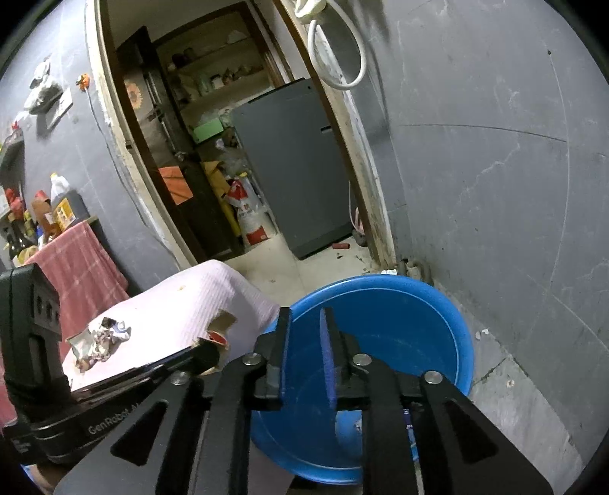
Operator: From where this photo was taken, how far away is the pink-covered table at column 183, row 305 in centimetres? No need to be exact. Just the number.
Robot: 28
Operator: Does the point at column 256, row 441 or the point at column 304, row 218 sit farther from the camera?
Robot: point at column 304, row 218
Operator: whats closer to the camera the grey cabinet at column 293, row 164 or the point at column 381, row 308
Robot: point at column 381, row 308
